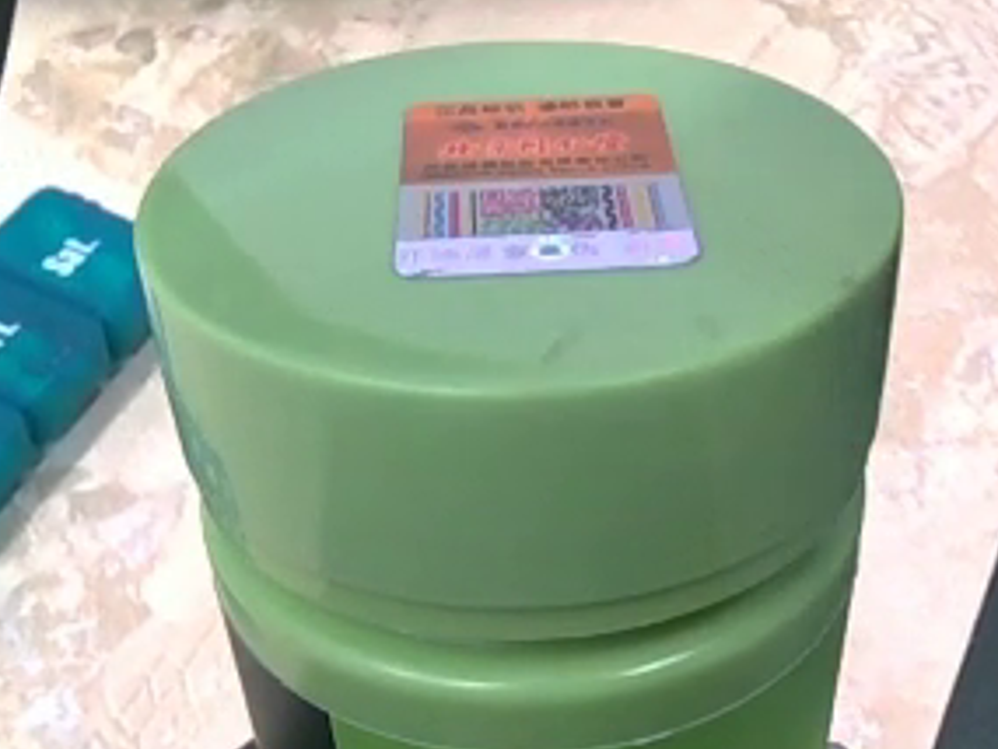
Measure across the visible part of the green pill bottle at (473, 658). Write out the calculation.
Real size ≈ 4.3 cm
Opposite edges: (250, 705), (847, 582)
Size in pixels = √((847 − 250)² + (705 − 582)²) = 610 px
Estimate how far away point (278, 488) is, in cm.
7.9
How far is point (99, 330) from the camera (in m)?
0.313
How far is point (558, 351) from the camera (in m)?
0.074
